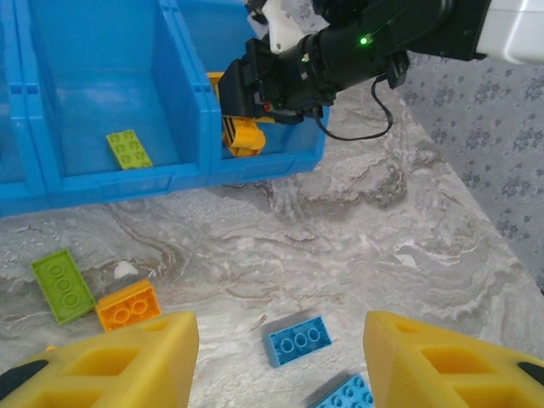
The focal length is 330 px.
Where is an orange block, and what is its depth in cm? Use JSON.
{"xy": [133, 305], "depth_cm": 29.4}
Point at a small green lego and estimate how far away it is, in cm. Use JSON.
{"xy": [69, 297], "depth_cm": 29.7}
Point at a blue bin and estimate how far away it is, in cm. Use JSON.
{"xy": [108, 67], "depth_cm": 45.2}
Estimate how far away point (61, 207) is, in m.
0.32
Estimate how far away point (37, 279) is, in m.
0.29
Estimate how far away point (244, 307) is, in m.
0.36
